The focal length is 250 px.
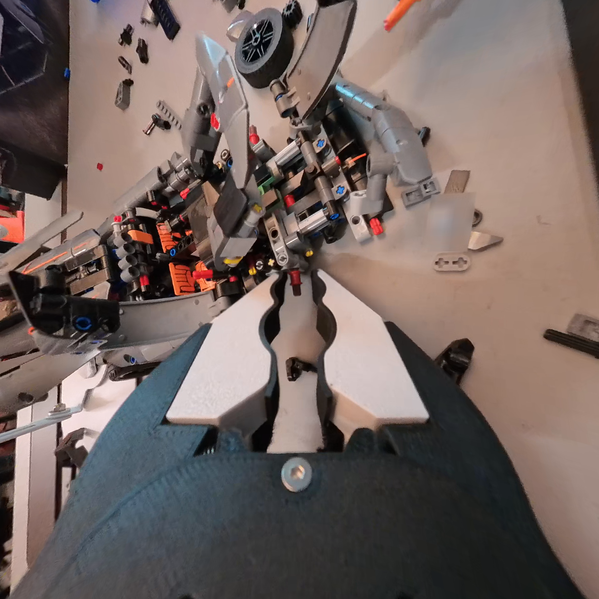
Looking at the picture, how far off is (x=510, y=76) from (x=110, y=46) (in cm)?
43.7

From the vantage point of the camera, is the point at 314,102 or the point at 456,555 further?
the point at 314,102

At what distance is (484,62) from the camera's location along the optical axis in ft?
0.392

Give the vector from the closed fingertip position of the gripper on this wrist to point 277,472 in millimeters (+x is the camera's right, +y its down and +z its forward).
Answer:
(-4, 50, -102)

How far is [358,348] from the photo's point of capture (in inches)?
3.26

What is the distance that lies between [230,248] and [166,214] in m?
0.085

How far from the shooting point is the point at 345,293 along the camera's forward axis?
111mm

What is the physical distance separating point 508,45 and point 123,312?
0.734ft

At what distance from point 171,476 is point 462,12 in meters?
0.220

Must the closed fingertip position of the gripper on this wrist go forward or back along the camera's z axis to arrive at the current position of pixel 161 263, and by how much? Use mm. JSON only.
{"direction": "forward", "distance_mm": 20}

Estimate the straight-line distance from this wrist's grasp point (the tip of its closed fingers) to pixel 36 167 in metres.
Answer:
0.436

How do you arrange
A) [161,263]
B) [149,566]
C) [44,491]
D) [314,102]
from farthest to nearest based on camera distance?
[44,491]
[161,263]
[314,102]
[149,566]

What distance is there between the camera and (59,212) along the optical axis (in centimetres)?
36.5

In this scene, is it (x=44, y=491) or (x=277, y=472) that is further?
(x=44, y=491)

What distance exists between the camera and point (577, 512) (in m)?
0.097

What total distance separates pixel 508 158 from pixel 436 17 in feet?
0.290

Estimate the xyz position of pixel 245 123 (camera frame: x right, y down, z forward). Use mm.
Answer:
(-17, -57, 81)

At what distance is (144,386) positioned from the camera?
0.232 ft

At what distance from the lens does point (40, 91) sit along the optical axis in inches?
13.41

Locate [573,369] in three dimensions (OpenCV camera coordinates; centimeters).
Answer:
(10.9, 2.8, 10.0)

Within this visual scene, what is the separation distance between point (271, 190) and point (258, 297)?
64 mm

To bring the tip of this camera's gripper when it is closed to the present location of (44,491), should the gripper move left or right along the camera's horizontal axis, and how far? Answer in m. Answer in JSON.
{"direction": "left", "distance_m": 0.345}

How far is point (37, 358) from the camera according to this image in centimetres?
15.7

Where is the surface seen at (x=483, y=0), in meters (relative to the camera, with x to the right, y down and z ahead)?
(0.088, -0.144, 0.121)

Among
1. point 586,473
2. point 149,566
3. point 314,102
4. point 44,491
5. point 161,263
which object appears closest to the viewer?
point 149,566

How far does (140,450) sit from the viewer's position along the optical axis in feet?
0.185

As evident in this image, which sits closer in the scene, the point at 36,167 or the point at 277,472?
the point at 277,472
